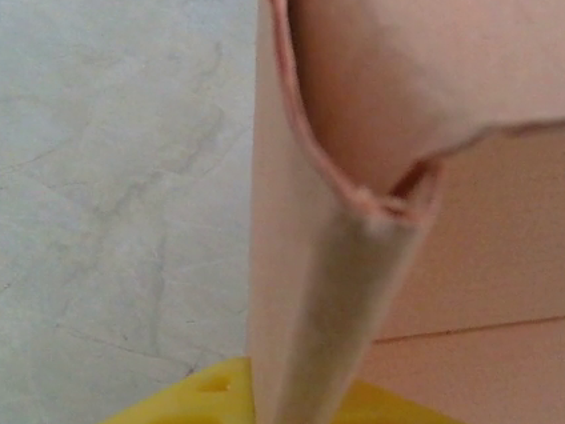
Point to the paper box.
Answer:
(491,4)

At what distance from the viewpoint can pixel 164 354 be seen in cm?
21.8

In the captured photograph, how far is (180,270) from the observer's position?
0.829 feet

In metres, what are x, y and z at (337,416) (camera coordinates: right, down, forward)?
(0.007, 0.027, 0.072)

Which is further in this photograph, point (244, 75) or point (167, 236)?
point (244, 75)

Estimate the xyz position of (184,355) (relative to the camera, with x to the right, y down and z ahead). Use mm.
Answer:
(-42, 61, 224)

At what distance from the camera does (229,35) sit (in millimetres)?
461

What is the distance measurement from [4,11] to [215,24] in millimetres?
204

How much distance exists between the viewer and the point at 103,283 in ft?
0.719

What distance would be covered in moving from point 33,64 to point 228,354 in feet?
0.601

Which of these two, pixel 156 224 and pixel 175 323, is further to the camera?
pixel 156 224

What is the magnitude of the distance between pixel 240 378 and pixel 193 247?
0.189 meters

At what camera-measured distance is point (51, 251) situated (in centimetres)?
21.2

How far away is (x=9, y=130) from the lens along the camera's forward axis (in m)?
0.237

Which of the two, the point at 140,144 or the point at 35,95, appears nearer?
the point at 35,95

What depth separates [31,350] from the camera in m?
0.183

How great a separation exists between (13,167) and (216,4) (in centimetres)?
31.8

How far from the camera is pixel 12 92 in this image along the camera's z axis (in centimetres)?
25.1
